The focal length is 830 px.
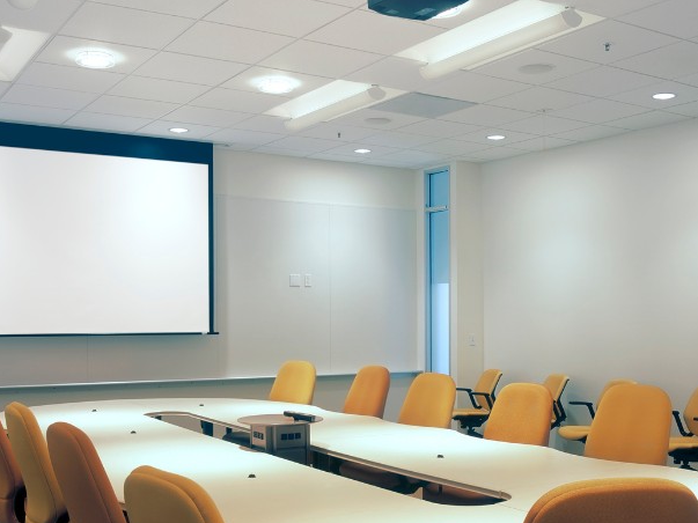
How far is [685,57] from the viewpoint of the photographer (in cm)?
541

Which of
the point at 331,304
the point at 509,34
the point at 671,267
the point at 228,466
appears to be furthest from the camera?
the point at 331,304

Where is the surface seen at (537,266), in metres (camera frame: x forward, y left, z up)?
(8.71, -1.98, -0.06)

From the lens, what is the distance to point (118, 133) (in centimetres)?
809

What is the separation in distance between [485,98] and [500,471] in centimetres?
365

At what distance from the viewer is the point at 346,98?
674cm

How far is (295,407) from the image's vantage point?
6.18 m

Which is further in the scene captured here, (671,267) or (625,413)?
(671,267)

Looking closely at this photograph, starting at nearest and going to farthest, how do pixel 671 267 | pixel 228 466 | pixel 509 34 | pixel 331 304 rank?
pixel 228 466, pixel 509 34, pixel 671 267, pixel 331 304

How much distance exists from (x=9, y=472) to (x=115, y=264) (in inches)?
167

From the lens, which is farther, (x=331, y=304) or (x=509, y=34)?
(x=331, y=304)

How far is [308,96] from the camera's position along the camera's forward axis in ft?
23.6

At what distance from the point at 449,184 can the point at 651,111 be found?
9.59ft

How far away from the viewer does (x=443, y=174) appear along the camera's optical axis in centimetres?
972

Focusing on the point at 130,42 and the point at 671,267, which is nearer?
the point at 130,42

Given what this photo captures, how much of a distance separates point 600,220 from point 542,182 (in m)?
0.90

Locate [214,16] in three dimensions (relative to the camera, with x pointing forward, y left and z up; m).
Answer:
(4.81, 0.76, 1.39)

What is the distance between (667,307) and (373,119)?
3100mm

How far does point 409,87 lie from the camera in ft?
20.4

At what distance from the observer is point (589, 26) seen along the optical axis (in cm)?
488

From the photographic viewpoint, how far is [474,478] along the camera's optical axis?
350 centimetres

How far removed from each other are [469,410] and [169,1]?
5180 mm

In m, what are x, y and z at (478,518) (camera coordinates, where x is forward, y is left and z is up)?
(2.80, -0.44, -0.88)
